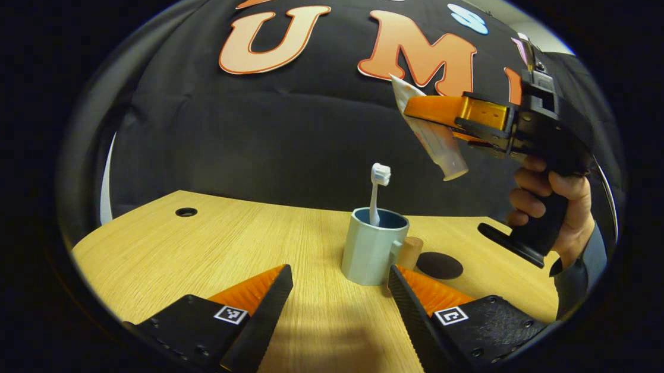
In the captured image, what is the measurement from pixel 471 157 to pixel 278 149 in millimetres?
579

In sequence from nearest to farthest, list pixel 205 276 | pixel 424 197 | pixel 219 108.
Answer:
pixel 205 276
pixel 219 108
pixel 424 197

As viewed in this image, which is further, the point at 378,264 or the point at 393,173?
the point at 393,173

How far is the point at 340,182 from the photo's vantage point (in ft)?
1.611

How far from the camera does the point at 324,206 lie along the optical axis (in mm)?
514

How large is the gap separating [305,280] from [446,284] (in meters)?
0.222

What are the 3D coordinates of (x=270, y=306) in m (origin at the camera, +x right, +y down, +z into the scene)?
(-0.037, 0.079, 0.086)

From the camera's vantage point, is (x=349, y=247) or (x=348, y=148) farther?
(x=348, y=148)

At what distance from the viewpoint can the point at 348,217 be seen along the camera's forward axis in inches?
19.00

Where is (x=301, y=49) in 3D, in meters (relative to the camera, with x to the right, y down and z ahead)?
(-0.083, -0.396, 0.357)

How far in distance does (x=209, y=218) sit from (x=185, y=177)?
237 millimetres

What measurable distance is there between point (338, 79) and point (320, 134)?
16.5cm

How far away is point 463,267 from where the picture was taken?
0.265 m

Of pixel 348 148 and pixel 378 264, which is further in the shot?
pixel 348 148

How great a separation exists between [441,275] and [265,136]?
50.6 centimetres

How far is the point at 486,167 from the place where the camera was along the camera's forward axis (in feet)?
1.613

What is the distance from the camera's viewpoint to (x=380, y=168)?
0.176 metres

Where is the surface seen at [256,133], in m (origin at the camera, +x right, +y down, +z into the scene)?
(-0.190, -0.151, 0.434)

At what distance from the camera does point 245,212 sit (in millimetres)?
420

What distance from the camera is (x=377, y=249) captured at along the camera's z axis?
0.708 feet

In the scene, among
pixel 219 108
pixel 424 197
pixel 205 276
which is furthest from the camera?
pixel 424 197

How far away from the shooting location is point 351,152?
465 millimetres

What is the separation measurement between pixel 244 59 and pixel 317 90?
0.239m
